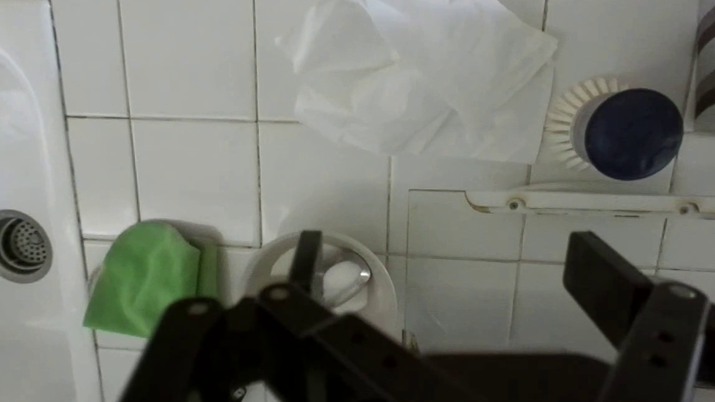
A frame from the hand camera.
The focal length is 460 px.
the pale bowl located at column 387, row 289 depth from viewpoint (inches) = 15.9
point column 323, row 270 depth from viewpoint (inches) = 16.1
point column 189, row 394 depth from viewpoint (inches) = 3.3
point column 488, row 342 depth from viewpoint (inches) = 16.4
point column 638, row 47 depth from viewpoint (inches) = 13.5
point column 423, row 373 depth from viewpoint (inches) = 3.1
